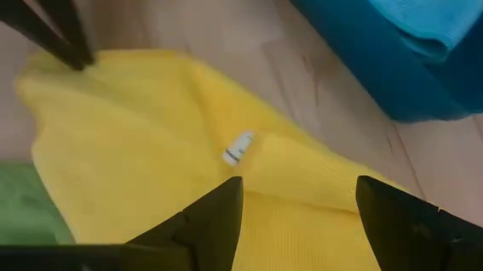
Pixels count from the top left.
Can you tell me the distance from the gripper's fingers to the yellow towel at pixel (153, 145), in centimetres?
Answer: Around 11.1 centimetres.
